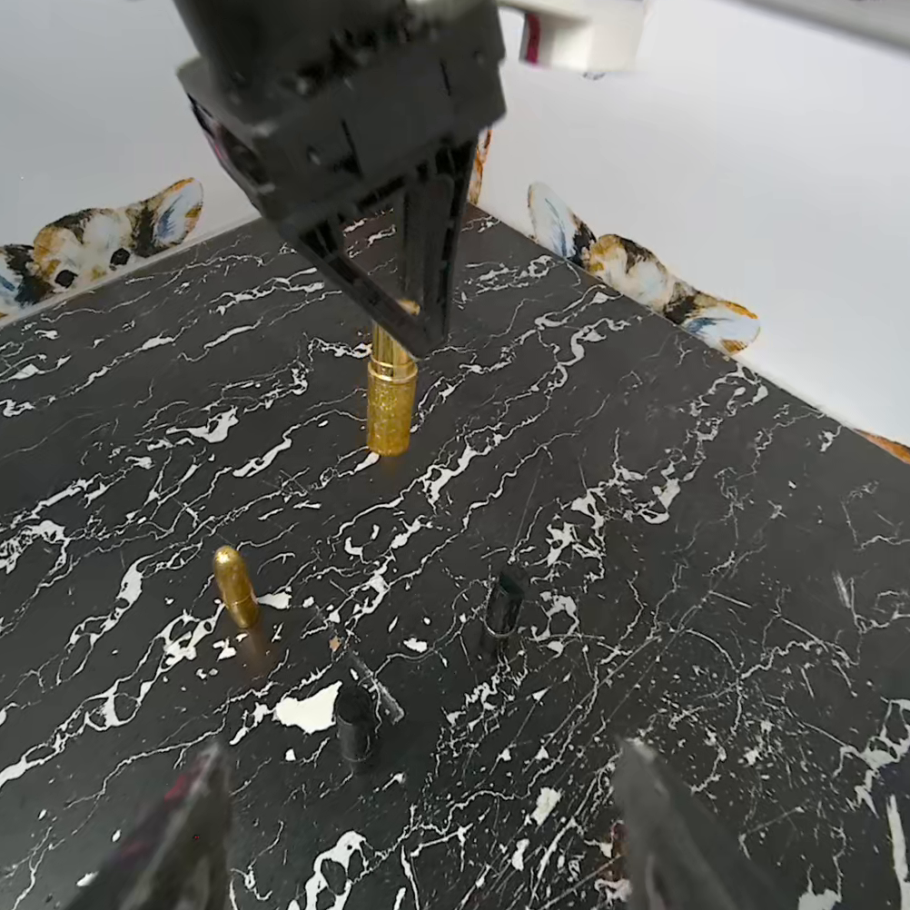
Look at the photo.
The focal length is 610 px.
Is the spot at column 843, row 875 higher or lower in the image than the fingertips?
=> Lower.
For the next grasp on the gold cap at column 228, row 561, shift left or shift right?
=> Left.
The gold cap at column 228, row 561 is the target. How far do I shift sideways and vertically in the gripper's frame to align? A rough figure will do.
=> Left by 5 inches, down by 5 inches.
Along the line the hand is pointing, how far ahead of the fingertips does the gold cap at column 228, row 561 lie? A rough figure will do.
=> 9 inches.
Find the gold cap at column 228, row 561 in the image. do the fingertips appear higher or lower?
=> Lower.
